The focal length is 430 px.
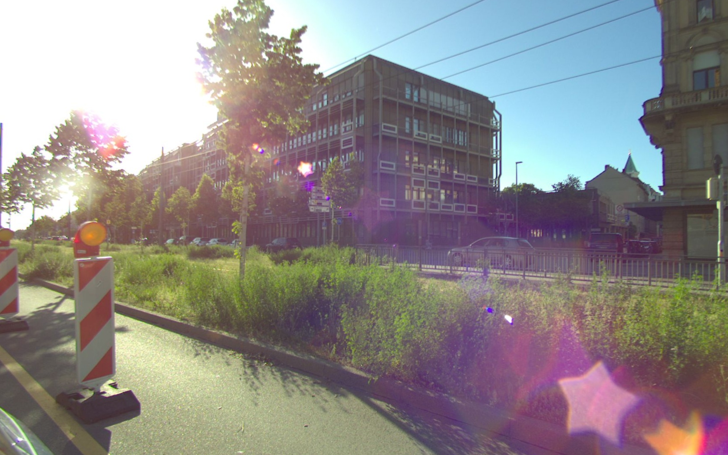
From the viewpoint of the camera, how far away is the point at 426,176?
5164cm

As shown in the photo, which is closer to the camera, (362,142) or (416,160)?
(362,142)

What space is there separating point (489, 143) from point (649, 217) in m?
29.9

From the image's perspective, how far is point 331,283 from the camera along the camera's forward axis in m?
6.90

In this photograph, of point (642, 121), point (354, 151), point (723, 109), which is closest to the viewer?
point (723, 109)

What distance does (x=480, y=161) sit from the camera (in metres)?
60.2

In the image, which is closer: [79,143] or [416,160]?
[79,143]

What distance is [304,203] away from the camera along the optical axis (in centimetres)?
4567

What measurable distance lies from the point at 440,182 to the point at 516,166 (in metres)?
13.7

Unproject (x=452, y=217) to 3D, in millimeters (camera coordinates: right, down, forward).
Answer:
(11307, -1293, 55034)

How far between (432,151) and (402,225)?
10.5 metres

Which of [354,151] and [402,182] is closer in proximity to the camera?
[354,151]

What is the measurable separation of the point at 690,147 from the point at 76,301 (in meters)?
28.9

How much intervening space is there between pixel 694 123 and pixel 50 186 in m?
34.2

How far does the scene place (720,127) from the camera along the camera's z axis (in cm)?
2289

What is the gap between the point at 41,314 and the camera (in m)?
8.21

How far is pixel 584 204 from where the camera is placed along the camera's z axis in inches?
2241

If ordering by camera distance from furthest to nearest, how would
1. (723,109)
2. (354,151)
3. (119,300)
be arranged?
(354,151), (723,109), (119,300)

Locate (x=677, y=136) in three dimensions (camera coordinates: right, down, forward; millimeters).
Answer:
(17458, -4881, 23783)

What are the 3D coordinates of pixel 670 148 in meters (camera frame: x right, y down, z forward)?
(17.21, -4.33, 24.02)

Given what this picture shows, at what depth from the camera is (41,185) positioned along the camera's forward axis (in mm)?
21889

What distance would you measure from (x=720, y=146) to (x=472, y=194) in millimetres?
36401

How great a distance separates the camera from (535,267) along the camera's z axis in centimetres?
1659
